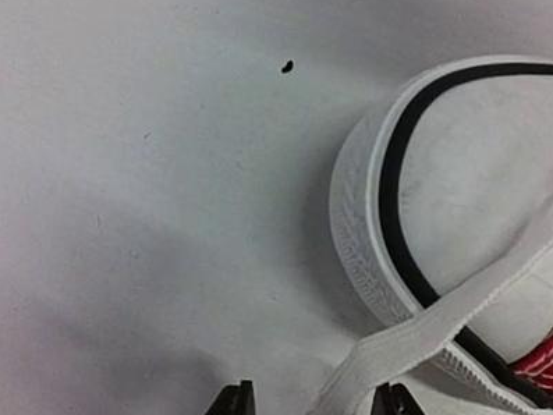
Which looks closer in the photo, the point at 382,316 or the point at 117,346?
the point at 382,316

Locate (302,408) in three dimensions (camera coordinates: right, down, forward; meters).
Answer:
(0.006, 0.054, 0.119)

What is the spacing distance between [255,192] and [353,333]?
48mm

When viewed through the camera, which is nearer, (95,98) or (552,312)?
(552,312)

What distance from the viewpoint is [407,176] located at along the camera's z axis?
0.273 ft

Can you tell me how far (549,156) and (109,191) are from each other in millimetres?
124

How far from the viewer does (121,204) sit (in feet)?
0.469

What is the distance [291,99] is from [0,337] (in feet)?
0.411

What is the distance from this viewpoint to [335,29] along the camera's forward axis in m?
0.146

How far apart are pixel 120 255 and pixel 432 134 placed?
98 millimetres

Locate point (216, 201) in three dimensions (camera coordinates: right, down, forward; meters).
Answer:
(-0.017, -0.002, 0.138)

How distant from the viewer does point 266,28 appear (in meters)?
0.150

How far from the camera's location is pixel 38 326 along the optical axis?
5.42 inches

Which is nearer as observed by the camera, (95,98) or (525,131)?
(525,131)

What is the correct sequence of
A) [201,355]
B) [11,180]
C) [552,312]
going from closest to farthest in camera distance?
1. [552,312]
2. [201,355]
3. [11,180]

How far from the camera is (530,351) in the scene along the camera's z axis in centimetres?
7.7

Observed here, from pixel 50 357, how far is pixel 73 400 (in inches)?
0.60

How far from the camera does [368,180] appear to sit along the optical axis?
0.284 feet

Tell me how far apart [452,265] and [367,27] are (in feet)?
0.309

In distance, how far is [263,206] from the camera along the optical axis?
0.135m

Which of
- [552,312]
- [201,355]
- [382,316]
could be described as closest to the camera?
[552,312]

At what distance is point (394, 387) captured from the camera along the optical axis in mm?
90

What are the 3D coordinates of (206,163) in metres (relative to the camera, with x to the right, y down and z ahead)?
(-0.021, -0.013, 0.141)
